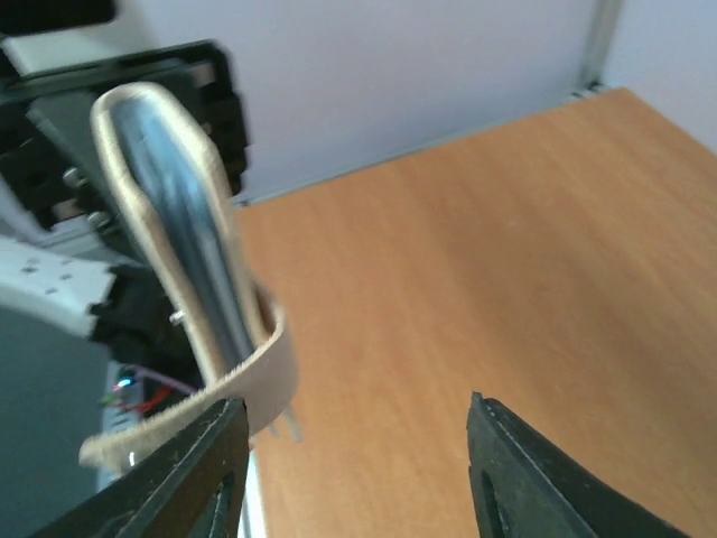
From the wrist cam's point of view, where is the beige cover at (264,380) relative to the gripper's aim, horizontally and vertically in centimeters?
2.1 cm to the left, 0.4 cm up
